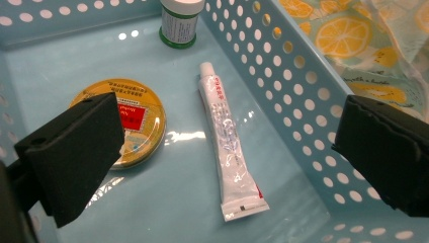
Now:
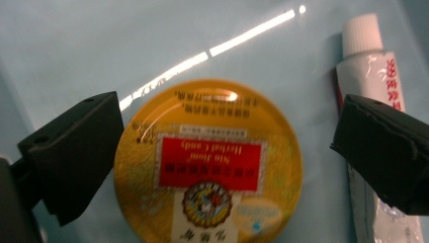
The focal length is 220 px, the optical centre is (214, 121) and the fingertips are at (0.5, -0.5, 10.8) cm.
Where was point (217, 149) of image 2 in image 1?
[123, 108]
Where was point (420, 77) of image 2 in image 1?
[246, 94]
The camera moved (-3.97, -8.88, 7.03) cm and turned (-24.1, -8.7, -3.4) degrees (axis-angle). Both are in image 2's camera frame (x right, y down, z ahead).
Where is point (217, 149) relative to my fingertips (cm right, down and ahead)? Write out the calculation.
In image 1: (123, 108)
Lens distortion: small
Corrected for the turn = (123, 108) rotated by (24.1, 8.7, 3.4) degrees = (156, 5)
Shift in y = 5 - 149 = -144 px
Pixels from centre = 5 - 121 = -116 px
Depth = (focal length × move down - pixels from centre × move ahead) / shift = (220 × (-8.88) - (-116) × 7.03) / (-144) = (-1953.6 - (-815.48)) / (-144) = -1138.12 / (-144) = 7.9 cm
Right of the camera = (x - centre x) × depth / focal length = (217 - 214) × 7.9 / 220 = 0.1 cm
Down from the camera = (y - centre y) × depth / focal length = (149 - 121) × 7.9 / 220 = 1.0 cm
Offset = (right, down, depth) - fingertips = (0.1, 1.0, 7.9) - (0.5, -0.5, 10.8) = (-0.4, 1.5, -2.9) cm
Would closing now pinch that exact spot? maybe
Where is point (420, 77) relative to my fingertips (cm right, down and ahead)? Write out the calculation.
In image 1: (246, 94)
Lens distortion: small
Corrected for the turn = (246, 94) rotated by (24.1, 8.7, 3.4) degrees = (295, -12)
Shift in x = 295 - 420 = -125 px
Pixels from centre = 295 - 214 = 81 px
Depth = (focal length × move right - pixels from centre × move ahead) / shift = (220 × (-3.97) - 81 × 7.03) / (-125) = (-873.4 - 569.43) / (-125) = -1442.83 / (-125) = 11.5 cm
Right of the camera = (x - centre x) × depth / focal length = (420 - 214) × 11.5 / 220 = 10.8 cm
Down from the camera = (y - centre y) × depth / focal length = (77 - 121) × 11.5 / 220 = -2.3 cm
Offset = (right, down, depth) - fingertips = (10.8, -2.3, 11.5) - (0.5, -0.5, 10.8) = (10.3, -1.8, 0.7) cm
Would closing now pinch that exact spot? no
